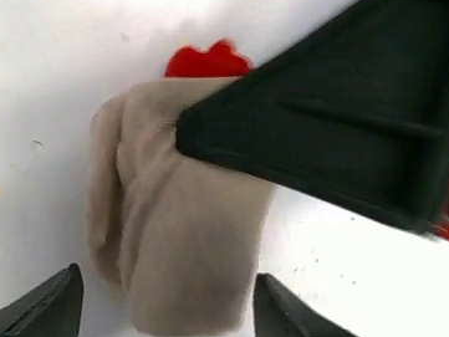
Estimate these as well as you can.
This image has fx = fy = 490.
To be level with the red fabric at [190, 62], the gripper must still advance 74 mm.
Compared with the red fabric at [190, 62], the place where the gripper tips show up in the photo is lower.
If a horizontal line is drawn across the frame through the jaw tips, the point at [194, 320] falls below it.
